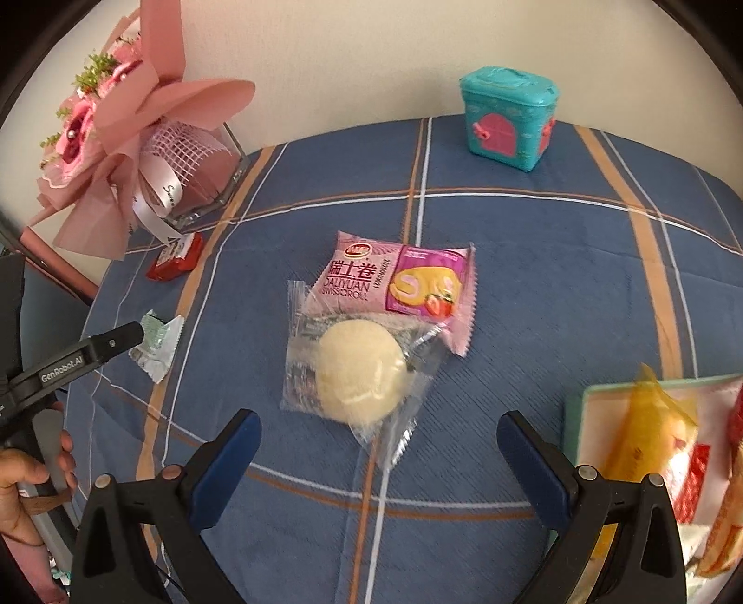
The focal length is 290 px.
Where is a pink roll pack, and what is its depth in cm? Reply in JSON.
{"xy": [370, 275], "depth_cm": 16.6}
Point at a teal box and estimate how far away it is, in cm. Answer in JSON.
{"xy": [509, 105], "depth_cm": 15.8}
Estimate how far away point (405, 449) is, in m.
0.153
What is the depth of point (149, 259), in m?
0.326
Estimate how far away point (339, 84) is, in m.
0.253
